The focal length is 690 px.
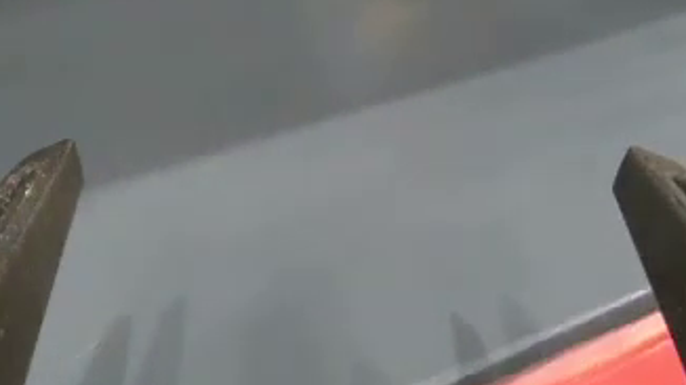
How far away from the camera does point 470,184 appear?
0.936 feet

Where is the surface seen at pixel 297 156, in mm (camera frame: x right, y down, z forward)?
(-20, -15, 292)

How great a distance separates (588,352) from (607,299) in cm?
2.4

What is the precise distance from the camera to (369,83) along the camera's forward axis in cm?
32.3

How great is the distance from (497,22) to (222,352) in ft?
0.729

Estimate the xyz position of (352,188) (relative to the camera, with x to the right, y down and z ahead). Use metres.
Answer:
(0.003, -0.002, 0.282)

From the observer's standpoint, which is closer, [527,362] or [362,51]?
[527,362]

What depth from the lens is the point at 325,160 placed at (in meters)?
0.291

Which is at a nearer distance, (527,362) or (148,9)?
(527,362)

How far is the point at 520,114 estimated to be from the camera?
313 millimetres

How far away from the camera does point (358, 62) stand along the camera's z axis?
0.333m

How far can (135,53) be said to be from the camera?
335mm

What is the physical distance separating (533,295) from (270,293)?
95mm

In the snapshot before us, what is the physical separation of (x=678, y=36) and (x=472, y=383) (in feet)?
0.736

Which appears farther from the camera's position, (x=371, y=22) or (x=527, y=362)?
(x=371, y=22)

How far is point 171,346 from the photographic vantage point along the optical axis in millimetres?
233

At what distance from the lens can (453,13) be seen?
359mm

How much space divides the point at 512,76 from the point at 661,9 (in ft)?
0.338

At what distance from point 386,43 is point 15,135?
17.9 centimetres

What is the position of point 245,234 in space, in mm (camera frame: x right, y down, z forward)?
(-38, 16, 264)

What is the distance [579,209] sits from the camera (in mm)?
279
